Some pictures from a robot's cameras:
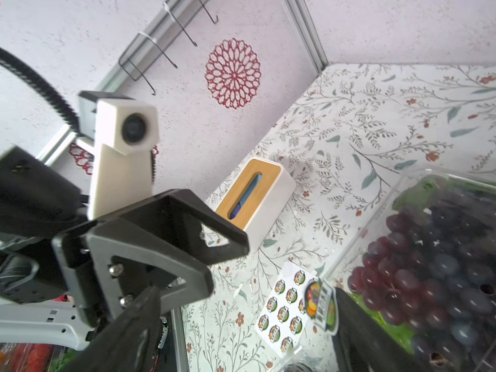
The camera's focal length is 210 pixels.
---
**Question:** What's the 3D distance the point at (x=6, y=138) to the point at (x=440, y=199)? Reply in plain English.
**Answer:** Roughly 78.9 cm.

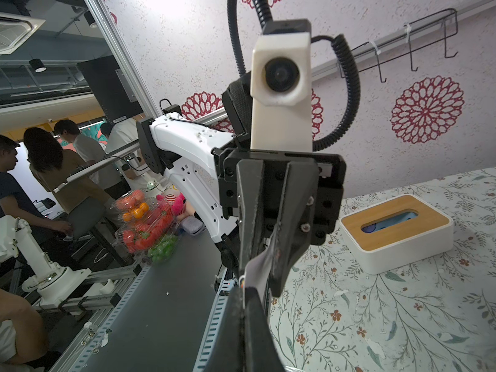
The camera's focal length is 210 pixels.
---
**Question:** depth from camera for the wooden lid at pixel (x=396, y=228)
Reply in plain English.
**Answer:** Roughly 43.7 cm from the viewpoint.

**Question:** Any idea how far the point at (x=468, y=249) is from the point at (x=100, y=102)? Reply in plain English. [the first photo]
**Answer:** 30.8 cm or so.

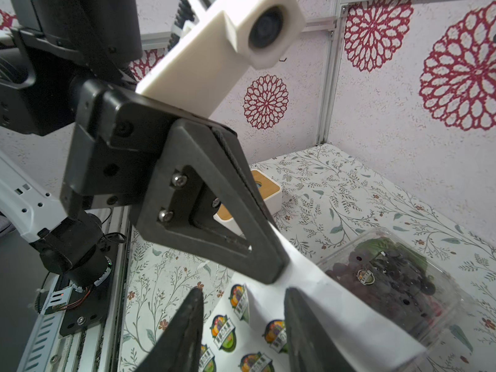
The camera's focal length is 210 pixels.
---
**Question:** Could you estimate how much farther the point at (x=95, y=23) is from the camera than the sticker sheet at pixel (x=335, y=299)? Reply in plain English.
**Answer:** About 2.4 cm.

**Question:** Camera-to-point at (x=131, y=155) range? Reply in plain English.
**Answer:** I'd say 9.6 cm.

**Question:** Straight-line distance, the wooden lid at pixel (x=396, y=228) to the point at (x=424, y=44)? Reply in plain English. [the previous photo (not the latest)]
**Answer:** That's roughly 43.0 cm.

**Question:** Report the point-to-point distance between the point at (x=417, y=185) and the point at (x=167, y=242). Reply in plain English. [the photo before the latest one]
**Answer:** approx 83.0 cm

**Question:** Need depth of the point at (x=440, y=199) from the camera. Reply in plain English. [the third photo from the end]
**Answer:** The point at (x=440, y=199) sits about 21.8 cm away.

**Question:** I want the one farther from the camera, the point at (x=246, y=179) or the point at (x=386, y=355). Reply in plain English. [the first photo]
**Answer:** I'd go with the point at (x=246, y=179).

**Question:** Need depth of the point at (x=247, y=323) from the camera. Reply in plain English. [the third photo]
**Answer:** Somewhere near 10.8 cm.

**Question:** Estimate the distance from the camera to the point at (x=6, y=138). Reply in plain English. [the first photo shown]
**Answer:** 45.6 cm.

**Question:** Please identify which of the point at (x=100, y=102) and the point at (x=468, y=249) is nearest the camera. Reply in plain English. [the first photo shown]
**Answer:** The point at (x=100, y=102) is nearer.

